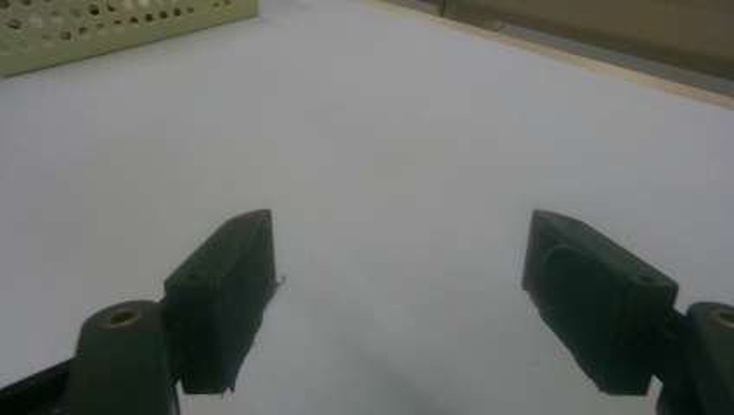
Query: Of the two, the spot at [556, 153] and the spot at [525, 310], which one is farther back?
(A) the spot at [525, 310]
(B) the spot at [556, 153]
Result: (B) the spot at [556, 153]
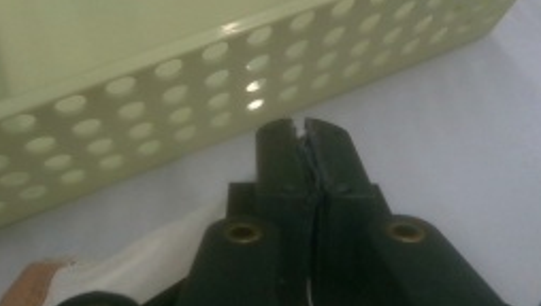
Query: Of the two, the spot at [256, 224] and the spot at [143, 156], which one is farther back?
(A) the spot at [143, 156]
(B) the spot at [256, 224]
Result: (A) the spot at [143, 156]
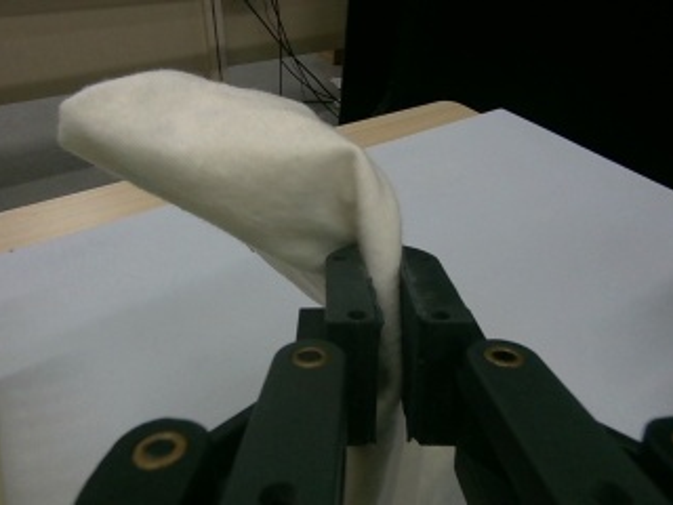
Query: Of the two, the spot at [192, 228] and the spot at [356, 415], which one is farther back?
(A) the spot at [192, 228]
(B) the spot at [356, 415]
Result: (A) the spot at [192, 228]
